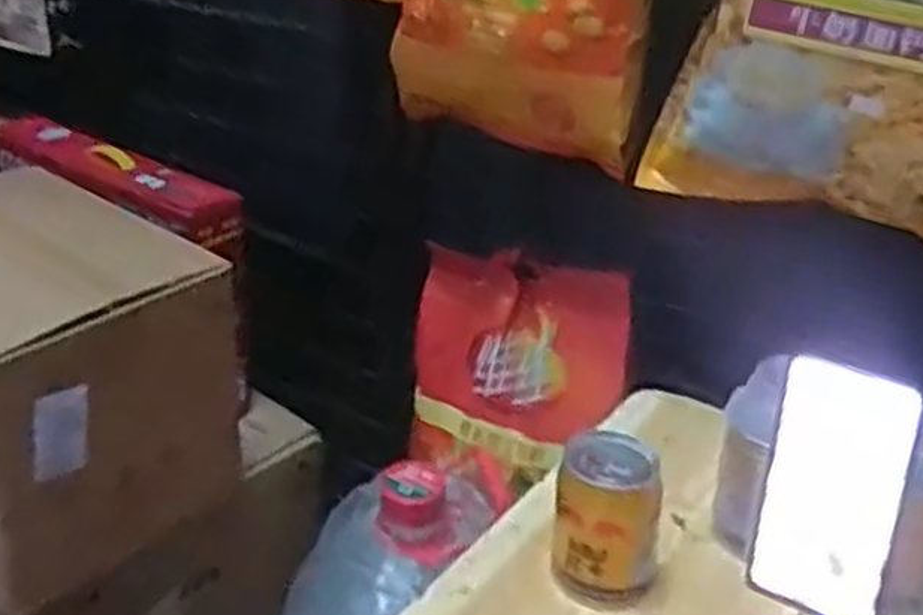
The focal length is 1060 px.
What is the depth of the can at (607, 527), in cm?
67.4
